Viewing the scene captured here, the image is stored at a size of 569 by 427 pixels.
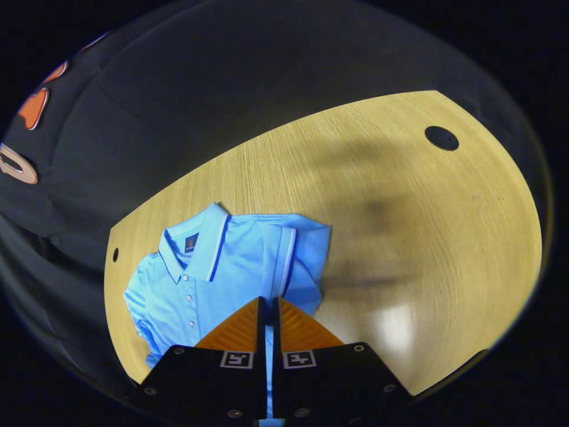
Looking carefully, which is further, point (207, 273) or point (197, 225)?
point (197, 225)

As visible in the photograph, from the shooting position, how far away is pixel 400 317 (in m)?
0.130

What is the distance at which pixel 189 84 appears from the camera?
154 mm

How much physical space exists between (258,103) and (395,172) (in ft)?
0.661

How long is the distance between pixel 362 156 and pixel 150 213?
1.392ft

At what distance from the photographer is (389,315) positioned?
0.444 ft

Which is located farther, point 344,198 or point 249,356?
point 344,198

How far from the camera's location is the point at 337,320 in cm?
15.3

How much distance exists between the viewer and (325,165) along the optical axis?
22.5 centimetres

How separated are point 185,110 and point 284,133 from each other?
153 millimetres

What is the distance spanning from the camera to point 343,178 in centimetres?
20.9

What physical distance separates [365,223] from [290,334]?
0.139 m

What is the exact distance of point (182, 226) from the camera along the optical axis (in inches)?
10.98

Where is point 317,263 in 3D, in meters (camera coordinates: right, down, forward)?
(0.034, 0.056, 0.182)

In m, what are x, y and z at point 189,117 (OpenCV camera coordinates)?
(-0.127, -0.154, 0.210)

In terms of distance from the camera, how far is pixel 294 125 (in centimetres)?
27.1

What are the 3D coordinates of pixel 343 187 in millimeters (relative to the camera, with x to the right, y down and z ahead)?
(67, -34, 206)

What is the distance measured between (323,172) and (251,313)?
18.6 centimetres

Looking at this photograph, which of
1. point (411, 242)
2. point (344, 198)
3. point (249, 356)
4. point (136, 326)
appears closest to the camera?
point (249, 356)

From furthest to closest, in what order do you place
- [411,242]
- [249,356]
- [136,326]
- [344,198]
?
[136,326] → [344,198] → [411,242] → [249,356]

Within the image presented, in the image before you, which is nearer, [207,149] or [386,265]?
[386,265]

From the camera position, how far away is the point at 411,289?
138mm

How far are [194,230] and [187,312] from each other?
142 millimetres
